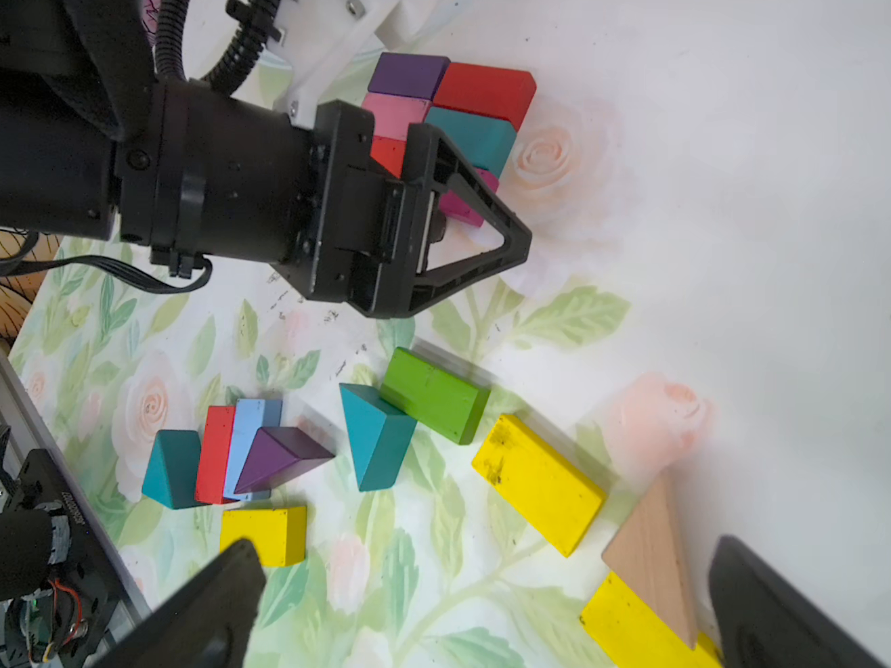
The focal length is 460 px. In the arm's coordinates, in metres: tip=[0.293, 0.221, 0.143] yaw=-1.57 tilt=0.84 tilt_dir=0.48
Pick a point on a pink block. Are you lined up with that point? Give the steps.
Pink block: pixel (411, 108)
Spot straight below the gripper: (616, 488)
Gap right in the image ~ -0.117 m
Gap up in the image ~ 0.216 m
Image right, in the arm's axes = (cos(yaw), sin(yaw)) = (cos(-1.57), sin(-1.57)) = (0.001, -1.000)
Image up, in the arm's axes = (-sin(yaw), cos(yaw)) = (1.000, 0.001)
Move = gap right * image right + gap up * image up = -0.117 * (0.001, -1.000) + 0.216 * (1.000, 0.001) = (0.216, 0.117) m
Target = tip + move = (0.293, 0.221) + (0.216, 0.117) = (0.509, 0.338) m
Length of the move = sqrt(0.216**2 + 0.117**2) = 0.246 m
Lined up (within 0.02 m)? 0.246 >= 0.02, so no
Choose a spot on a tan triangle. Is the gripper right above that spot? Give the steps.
Tan triangle: pixel (646, 548)
Spot straight below the gripper: (616, 488)
Gap right in the image ~ 0.016 m
Gap up in the image ~ -0.016 m
Image right, in the arm's axes = (cos(yaw), sin(yaw)) = (cos(-1.57), sin(-1.57)) = (0.001, -1.000)
Image up, in the arm's axes = (-sin(yaw), cos(yaw)) = (1.000, 0.001)
Move = gap right * image right + gap up * image up = 0.016 * (0.001, -1.000) + (-0.016) * (1.000, 0.001) = (-0.016, -0.016) m
Target = tip + move = (0.293, 0.221) + (-0.016, -0.016) = (0.277, 0.205) m
Length of the move = sqrt((-0.016)**2 + (-0.016)**2) = 0.023 m
Lined up (within 0.02 m)? 0.023 >= 0.02, so no
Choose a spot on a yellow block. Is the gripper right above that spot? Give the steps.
Yellow block: pixel (519, 463)
Spot straight below the gripper: (616, 488)
Gap right in the image ~ -0.041 m
Gap up in the image ~ 0.010 m
Image right, in the arm's axes = (cos(yaw), sin(yaw)) = (cos(-1.57), sin(-1.57)) = (0.001, -1.000)
Image up, in the arm's axes = (-sin(yaw), cos(yaw)) = (1.000, 0.001)
Move = gap right * image right + gap up * image up = -0.041 * (0.001, -1.000) + 0.010 * (1.000, 0.001) = (0.010, 0.041) m
Target = tip + move = (0.293, 0.221) + (0.010, 0.041) = (0.303, 0.262) m
Length of the move = sqrt(0.010**2 + 0.041**2) = 0.042 m
Lined up (within 0.02 m)? 0.042 >= 0.02, so no
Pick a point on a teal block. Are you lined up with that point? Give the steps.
Teal block: pixel (380, 427)
Spot straight below the gripper: (616, 488)
Gap right in the image ~ -0.113 m
Gap up in the image ~ 0.024 m
Image right, in the arm's axes = (cos(yaw), sin(yaw)) = (cos(-1.57), sin(-1.57)) = (0.001, -1.000)
Image up, in the arm's axes = (-sin(yaw), cos(yaw)) = (1.000, 0.001)
Move = gap right * image right + gap up * image up = -0.113 * (0.001, -1.000) + 0.024 * (1.000, 0.001) = (0.024, 0.113) m
Target = tip + move = (0.293, 0.221) + (0.024, 0.113) = (0.317, 0.334) m
Length of the move = sqrt(0.024**2 + 0.113**2) = 0.116 m
Lined up (within 0.02 m)? 0.116 >= 0.02, so no
